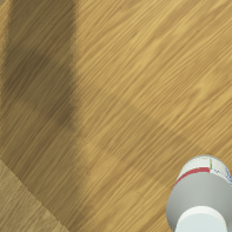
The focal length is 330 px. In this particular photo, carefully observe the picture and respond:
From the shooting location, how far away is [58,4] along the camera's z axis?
1.151 feet

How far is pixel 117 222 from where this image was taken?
33.7cm

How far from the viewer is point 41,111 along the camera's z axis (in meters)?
0.36

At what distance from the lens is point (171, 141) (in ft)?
1.05

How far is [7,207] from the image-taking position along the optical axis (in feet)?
4.38

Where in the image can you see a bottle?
[203,222]
